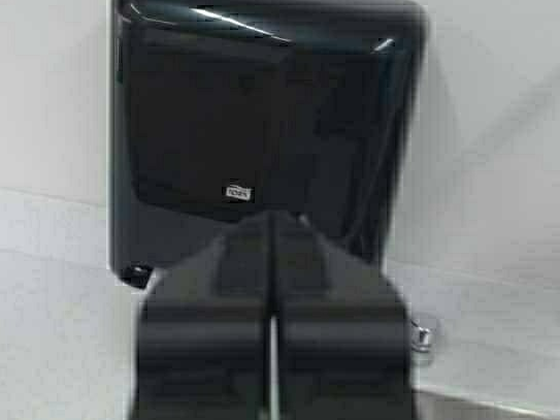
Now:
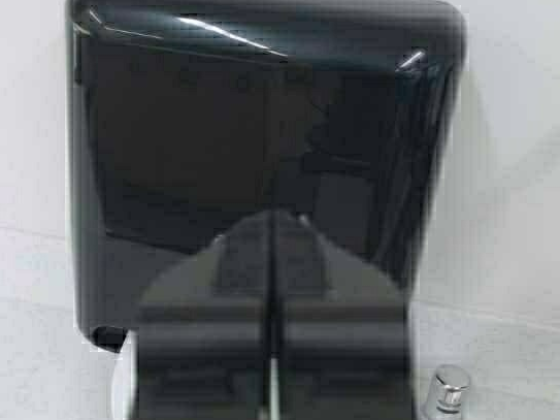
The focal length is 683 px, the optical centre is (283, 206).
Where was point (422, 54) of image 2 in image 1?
[391, 40]
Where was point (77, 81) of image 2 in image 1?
[119, 63]
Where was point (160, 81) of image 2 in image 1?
[186, 60]
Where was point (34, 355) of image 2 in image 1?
[68, 300]
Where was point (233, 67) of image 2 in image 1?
[244, 49]
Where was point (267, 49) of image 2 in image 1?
[271, 35]
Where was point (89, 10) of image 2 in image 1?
[130, 4]
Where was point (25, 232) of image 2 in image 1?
[61, 198]
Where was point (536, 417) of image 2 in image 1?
[496, 359]
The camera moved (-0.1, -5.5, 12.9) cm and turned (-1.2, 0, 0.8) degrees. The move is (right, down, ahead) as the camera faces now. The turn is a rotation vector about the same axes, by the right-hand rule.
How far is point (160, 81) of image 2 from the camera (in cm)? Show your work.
In image 1: (186, 60)
Lens distortion: small
With the camera's turn undone = (186, 60) rotated by (1.2, 0, -0.8) degrees = (183, 46)
Shift in y = 46 - 81 = -35 px
Pixels from centre = 46 - 206 = -160 px
Depth = (focal length * move down - pixels from centre * move ahead) / shift = (683 * (-5.5) - (-160) * 12.9) / (-35) = (-3756.5 - (-2064)) / (-35) = -1692.5 / (-35) = 48.4 cm
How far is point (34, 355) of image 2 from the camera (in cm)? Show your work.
In image 1: (68, 300)
Lens distortion: small
With the camera's turn undone = (68, 300) rotated by (1.2, 0, -0.8) degrees = (70, 288)
Shift in y = 288 - 355 = -67 px
Pixels from centre = 288 - 206 = 82 px
Depth = (focal length * move down - pixels from centre * move ahead) / shift = (683 * (-5.5) - 82 * 12.9) / (-67) = (-3756.5 - 1057.8) / (-67) = -4814.3 / (-67) = 71.9 cm
